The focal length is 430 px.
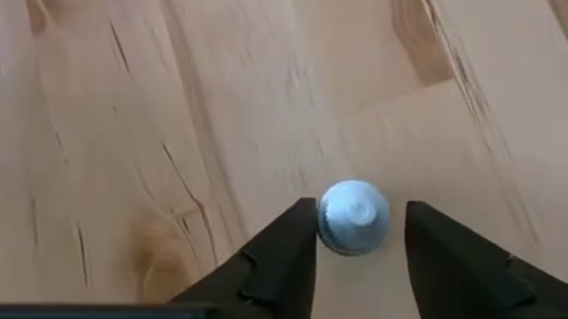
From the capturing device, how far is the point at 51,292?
0.442 feet

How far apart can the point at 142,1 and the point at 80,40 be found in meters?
0.024

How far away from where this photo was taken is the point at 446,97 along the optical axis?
5.41 inches

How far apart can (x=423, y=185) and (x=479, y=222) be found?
0.069 ft

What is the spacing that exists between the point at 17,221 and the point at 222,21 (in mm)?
90

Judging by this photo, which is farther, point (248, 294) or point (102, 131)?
point (102, 131)

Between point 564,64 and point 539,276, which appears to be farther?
point 564,64

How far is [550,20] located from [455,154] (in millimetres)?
62

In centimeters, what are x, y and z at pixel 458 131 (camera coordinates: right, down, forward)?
(5.8, -0.9, 13.5)

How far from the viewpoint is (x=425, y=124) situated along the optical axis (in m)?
0.136

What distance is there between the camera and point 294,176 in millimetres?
136

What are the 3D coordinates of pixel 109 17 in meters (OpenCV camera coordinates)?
(-0.060, -0.049, 0.152)

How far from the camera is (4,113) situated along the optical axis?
0.147 meters

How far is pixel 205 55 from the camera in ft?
0.481

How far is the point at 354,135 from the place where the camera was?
0.137 metres

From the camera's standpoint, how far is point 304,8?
0.148 metres

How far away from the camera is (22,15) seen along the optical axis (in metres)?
0.154

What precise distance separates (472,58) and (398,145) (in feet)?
0.135

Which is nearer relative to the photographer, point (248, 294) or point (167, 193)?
point (248, 294)

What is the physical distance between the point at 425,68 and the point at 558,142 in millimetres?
50

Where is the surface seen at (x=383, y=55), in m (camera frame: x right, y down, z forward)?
(0.034, -0.036, 0.142)
